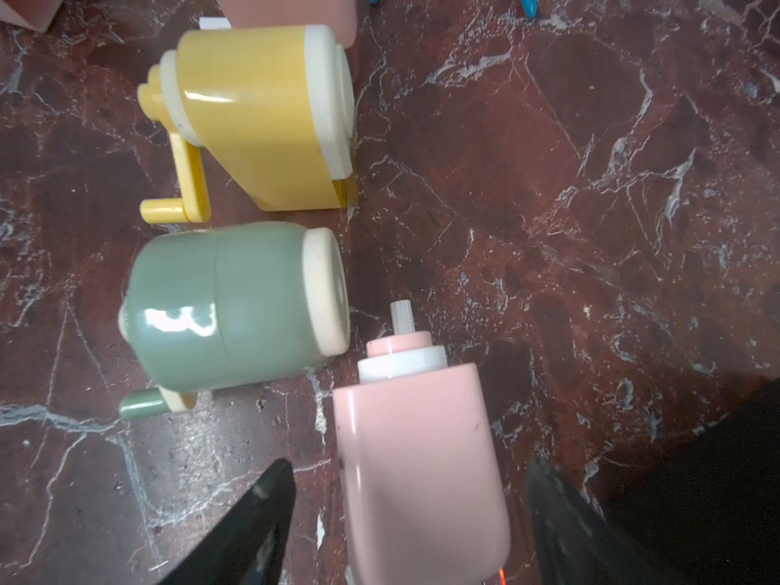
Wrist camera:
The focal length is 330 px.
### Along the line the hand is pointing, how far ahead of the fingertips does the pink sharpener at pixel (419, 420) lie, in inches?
0.6 in

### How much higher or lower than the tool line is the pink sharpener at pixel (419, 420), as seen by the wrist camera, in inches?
0.1 in up

